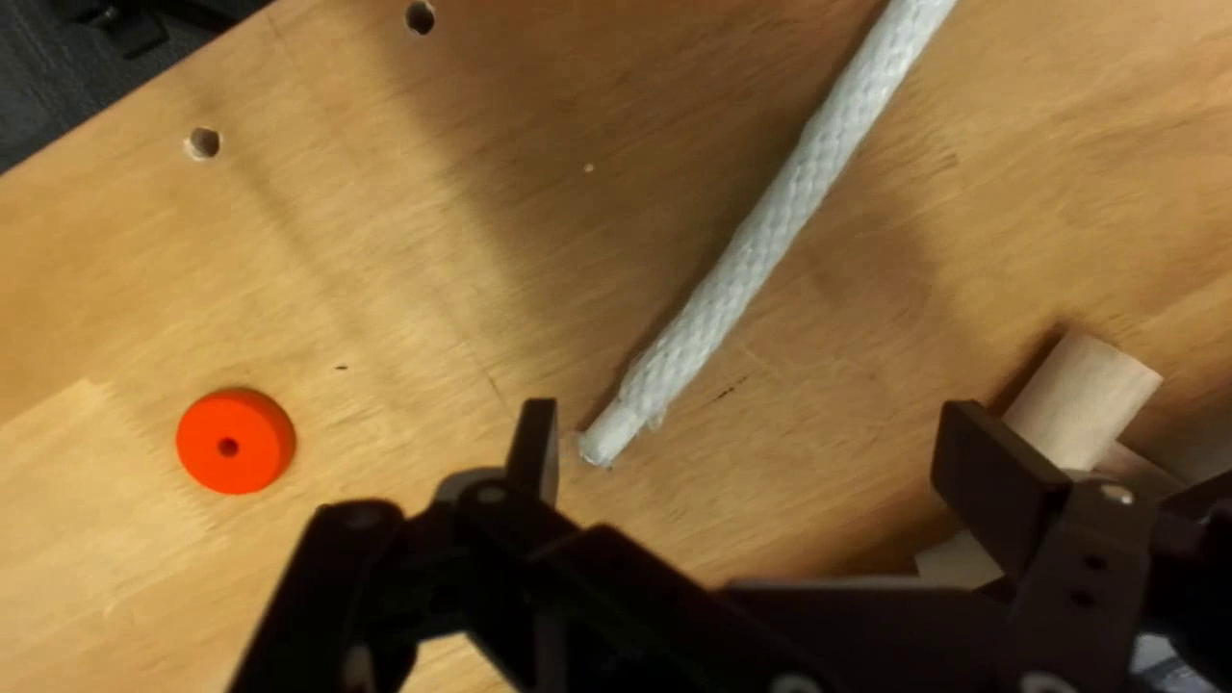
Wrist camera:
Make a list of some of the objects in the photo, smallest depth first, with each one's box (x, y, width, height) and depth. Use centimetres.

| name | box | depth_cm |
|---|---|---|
| white braided rope | [579, 0, 377, 467] | 21.0 |
| wooden cylinder | [1003, 331, 159, 141] | 22.4 |

